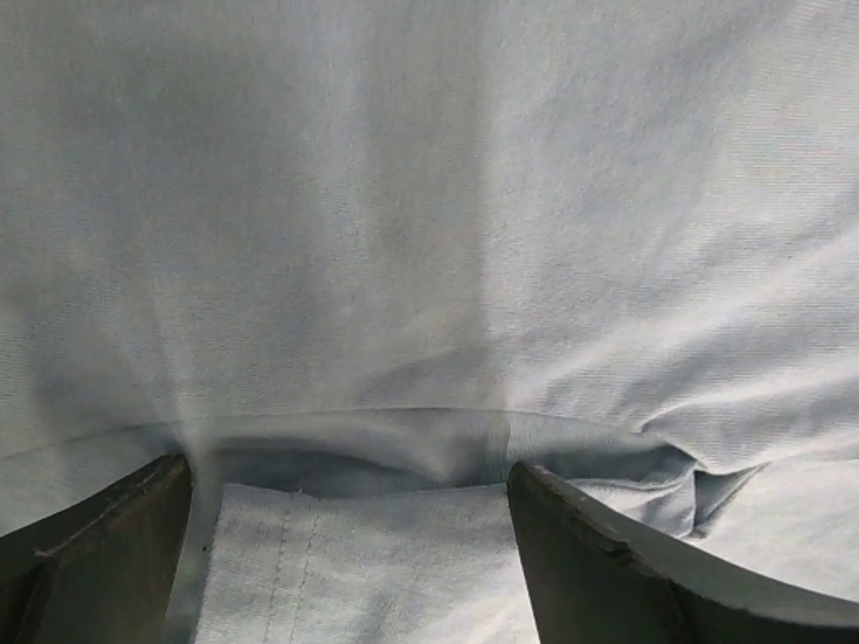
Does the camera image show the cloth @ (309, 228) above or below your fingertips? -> above
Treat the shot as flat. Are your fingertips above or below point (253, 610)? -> above
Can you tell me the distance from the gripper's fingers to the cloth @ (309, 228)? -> roughly 5.7 cm
